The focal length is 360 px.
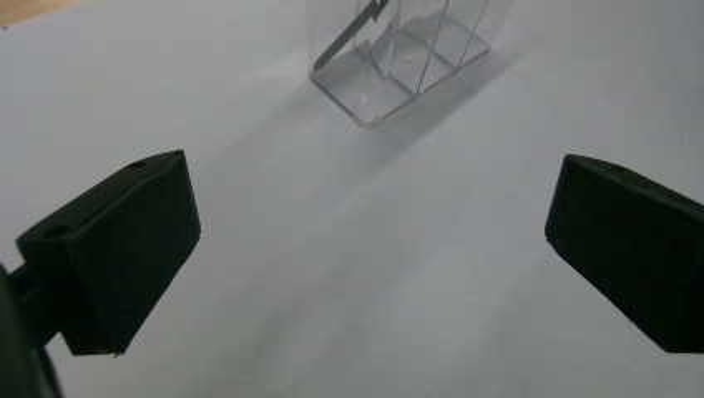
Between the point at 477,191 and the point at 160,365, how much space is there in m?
0.17

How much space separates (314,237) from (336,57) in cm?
9.8

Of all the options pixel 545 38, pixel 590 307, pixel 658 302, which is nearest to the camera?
pixel 658 302

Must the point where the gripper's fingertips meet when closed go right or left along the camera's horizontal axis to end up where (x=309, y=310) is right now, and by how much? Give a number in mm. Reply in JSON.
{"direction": "left", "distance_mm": 24}

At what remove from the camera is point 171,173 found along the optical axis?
7.8 centimetres

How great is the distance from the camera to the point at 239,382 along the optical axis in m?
0.14

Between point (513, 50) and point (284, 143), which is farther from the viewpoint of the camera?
point (513, 50)

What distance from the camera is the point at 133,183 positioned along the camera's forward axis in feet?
0.23

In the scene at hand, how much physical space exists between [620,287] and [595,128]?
19.9 centimetres

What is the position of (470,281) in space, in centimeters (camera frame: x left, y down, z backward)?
(-5.7, 4.0, -17.4)

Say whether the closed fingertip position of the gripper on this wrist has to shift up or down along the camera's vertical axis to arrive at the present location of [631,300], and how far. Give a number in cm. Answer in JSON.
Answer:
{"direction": "down", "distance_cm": 2.5}

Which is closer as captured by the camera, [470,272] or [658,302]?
[658,302]

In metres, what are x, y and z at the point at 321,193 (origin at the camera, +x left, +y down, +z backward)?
(0.016, -0.003, -0.191)

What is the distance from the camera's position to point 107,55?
0.749ft

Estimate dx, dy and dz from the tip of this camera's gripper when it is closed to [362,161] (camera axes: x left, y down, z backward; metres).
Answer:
(-0.001, -0.017, -0.096)

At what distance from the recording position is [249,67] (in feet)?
0.77

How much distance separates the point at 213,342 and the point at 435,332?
3.80 inches

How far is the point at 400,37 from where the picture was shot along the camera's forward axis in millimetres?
167

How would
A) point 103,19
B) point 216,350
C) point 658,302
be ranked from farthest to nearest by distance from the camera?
point 103,19 > point 216,350 > point 658,302

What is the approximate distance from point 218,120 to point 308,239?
0.303ft

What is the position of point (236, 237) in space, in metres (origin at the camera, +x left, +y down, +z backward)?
(0.056, 0.019, -0.175)

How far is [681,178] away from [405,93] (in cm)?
17.4

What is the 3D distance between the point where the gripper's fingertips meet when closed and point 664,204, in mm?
68

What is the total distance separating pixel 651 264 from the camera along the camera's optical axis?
0.07 m

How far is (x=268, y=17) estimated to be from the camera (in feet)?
0.85

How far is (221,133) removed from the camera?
8.09 inches

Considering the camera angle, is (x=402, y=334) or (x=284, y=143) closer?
(x=402, y=334)
